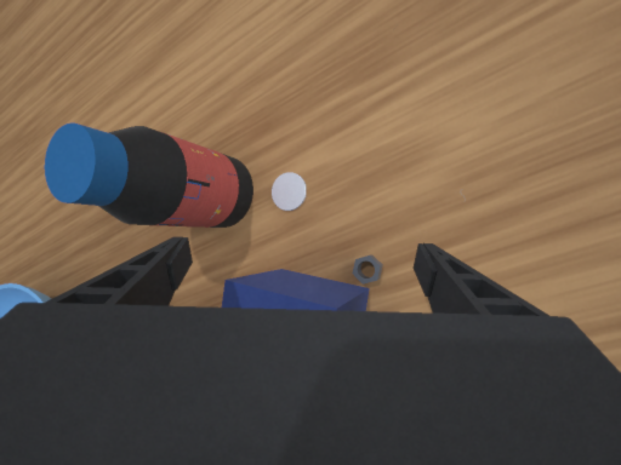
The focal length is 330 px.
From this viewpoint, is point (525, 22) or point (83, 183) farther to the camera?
point (525, 22)

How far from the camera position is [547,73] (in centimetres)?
14.1

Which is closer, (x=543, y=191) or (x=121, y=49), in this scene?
(x=543, y=191)

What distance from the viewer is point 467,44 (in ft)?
0.504

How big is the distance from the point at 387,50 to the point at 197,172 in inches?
4.43

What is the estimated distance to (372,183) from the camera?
0.560ft

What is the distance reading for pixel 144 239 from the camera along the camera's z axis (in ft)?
0.769

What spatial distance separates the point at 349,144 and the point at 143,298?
0.124 meters

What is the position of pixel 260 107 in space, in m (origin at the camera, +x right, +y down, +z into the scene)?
(-0.030, -0.074, 0.198)

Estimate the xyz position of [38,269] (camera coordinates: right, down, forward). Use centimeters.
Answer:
(-23.2, 3.1, 28.4)

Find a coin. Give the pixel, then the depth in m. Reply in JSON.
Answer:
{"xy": [289, 191], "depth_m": 0.187}

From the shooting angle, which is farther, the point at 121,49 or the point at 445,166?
the point at 121,49

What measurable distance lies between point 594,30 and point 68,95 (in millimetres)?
340

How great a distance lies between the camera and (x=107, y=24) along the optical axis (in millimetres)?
252

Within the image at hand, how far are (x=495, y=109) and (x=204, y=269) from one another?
0.596ft

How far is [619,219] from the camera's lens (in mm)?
132

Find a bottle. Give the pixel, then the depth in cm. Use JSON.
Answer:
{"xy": [147, 177], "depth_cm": 13.6}

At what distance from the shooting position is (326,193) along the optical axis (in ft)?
0.592

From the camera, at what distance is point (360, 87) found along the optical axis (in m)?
0.174

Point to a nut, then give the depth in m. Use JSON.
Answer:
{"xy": [362, 275], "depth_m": 0.169}
